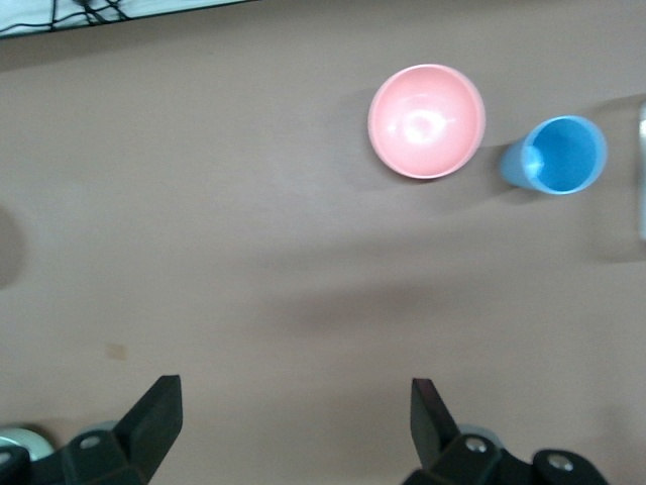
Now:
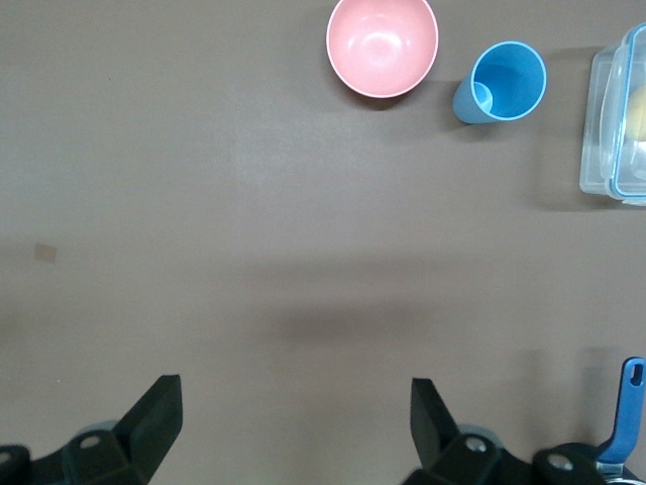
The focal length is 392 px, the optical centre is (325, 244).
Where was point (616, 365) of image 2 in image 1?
out of view
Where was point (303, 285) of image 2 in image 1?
[365, 362]
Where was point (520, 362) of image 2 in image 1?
[596, 421]
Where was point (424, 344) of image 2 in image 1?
[492, 410]
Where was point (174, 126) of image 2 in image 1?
[226, 221]
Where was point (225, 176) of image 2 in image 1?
[279, 263]
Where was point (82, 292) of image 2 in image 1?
hidden
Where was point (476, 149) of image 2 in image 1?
[528, 212]
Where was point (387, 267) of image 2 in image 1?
[447, 337]
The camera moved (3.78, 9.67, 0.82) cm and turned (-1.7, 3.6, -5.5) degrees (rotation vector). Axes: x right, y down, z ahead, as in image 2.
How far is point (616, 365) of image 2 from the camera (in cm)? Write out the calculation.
Match in image 1: out of view, so can't triangulate
Depth ~ 58.0 cm
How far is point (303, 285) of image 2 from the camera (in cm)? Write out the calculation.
Match in image 1: (365, 362)
Lens distortion: small
Without the rotation = (365, 362) rotated by (1.7, -3.6, 5.5) degrees = (329, 351)
Shift in y = 351 - 285 = 66 px
Pixels from centre = 351 - 244 = 107 px
Depth = (focal length * move down - pixels from centre * move ahead) / shift = (392 * 9.67 - 107 * 0.82) / 66 = (3790.64 - 87.74) / 66 = 3702.9 / 66 = 56.1 cm
